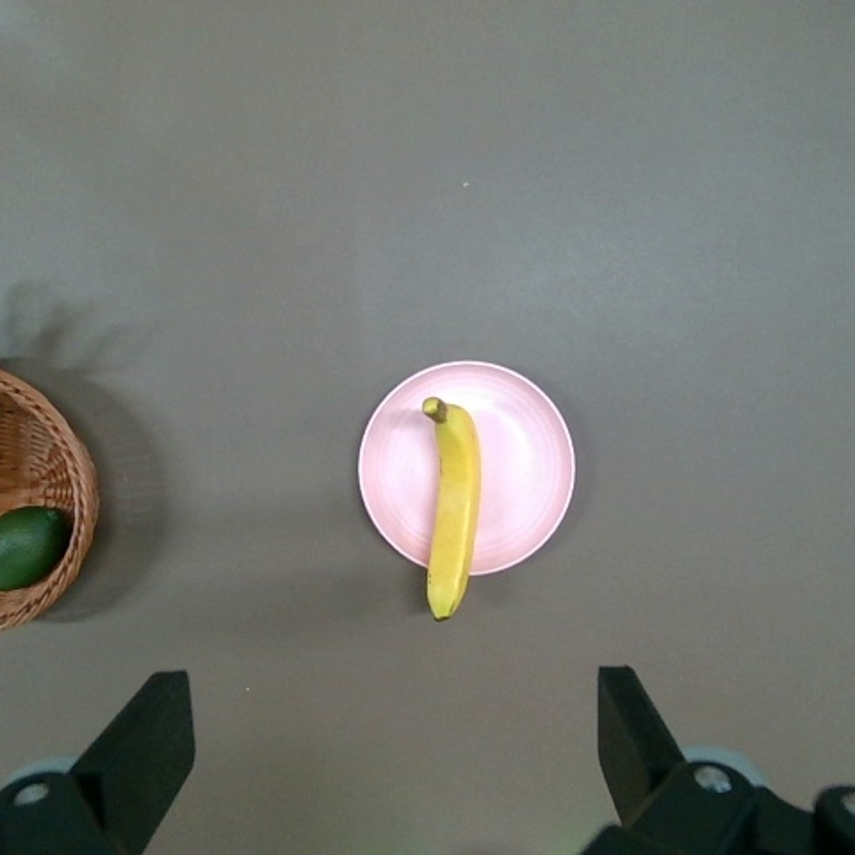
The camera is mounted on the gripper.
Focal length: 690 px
How far are the pincers' tips from the banana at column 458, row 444?
42.6 cm.
